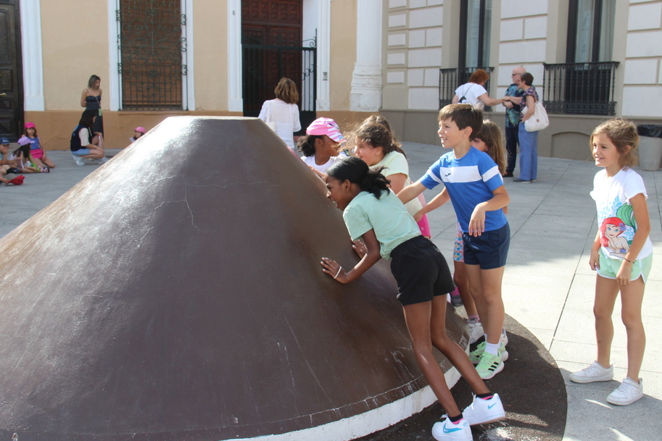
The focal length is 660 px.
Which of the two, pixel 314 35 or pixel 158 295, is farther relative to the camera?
pixel 314 35

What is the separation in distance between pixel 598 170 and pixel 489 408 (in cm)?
956

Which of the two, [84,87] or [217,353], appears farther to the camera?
[84,87]

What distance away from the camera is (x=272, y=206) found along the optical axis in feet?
10.4

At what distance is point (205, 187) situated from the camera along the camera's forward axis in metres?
3.10

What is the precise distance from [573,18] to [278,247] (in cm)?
1236

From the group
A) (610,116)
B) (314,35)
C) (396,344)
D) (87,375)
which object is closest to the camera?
(87,375)

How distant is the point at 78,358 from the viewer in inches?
103

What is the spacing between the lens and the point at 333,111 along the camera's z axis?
17.1 metres

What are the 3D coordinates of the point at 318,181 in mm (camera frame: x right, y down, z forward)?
(-68, -216, 3671)

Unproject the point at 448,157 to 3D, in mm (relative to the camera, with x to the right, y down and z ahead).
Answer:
(604, -324, 3416)

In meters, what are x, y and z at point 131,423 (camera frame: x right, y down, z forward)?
(-0.73, 0.75, 2.45)

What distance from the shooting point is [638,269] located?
10.4 feet

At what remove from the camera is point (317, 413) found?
8.69 feet

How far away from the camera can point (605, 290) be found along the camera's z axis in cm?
333

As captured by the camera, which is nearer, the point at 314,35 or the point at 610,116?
the point at 610,116

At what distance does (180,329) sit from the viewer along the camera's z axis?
8.82 feet

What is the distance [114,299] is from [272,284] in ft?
2.18

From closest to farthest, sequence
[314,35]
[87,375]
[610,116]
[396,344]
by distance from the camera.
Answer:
[87,375] < [396,344] < [610,116] < [314,35]

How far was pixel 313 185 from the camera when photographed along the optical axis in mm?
3523

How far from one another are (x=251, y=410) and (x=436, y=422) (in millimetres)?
880

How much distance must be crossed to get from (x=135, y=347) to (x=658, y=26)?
39.3 feet

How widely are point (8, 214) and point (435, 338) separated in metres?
6.21
